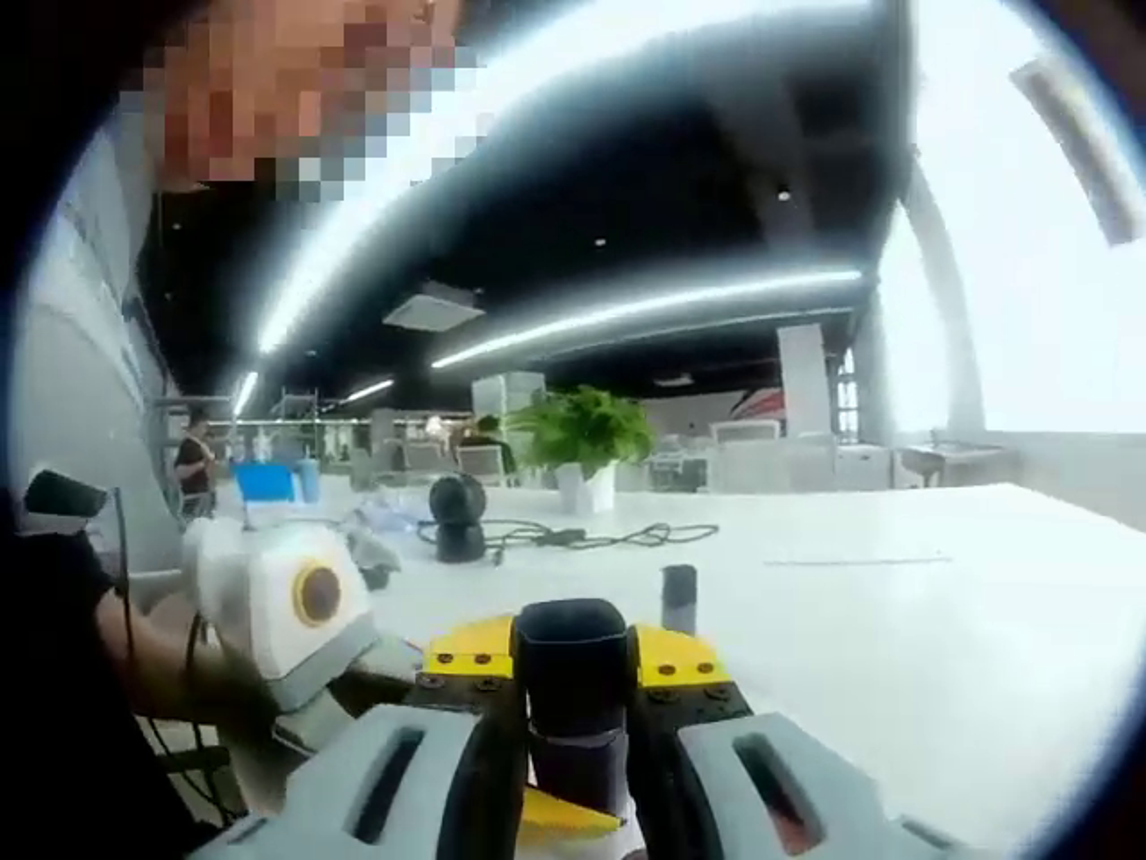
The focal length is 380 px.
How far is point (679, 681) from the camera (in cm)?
7.0
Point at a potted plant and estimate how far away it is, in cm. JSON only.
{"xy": [582, 429], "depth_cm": 89.8}
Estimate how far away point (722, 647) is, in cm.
27.6
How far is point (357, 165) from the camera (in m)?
1.641
